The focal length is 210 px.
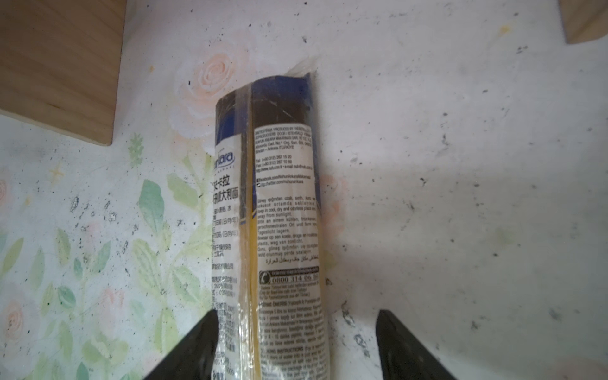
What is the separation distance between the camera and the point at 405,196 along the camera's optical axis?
0.133 meters

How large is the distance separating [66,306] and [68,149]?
0.171 meters

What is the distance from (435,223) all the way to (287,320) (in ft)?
0.328

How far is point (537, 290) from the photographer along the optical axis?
0.108m

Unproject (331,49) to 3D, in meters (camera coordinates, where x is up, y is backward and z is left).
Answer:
(0.107, -0.161, -0.025)

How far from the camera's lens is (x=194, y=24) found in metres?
0.213

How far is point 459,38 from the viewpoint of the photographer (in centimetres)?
13.3

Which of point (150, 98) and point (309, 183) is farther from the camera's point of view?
point (150, 98)

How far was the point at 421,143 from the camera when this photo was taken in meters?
0.133

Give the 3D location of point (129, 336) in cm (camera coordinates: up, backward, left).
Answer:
(-11.6, -19.4, 15.5)

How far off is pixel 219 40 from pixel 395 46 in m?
0.156

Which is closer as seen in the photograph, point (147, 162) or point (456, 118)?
point (456, 118)

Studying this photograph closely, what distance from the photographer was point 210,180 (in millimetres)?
184

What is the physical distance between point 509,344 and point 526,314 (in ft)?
0.053

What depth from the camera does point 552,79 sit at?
11.6 cm

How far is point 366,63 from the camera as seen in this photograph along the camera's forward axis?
151 millimetres

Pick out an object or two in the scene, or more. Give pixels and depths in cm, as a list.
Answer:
- desk [461, 165]: 12.5 cm
- dark-ended pack [279, 197]: 12.6 cm
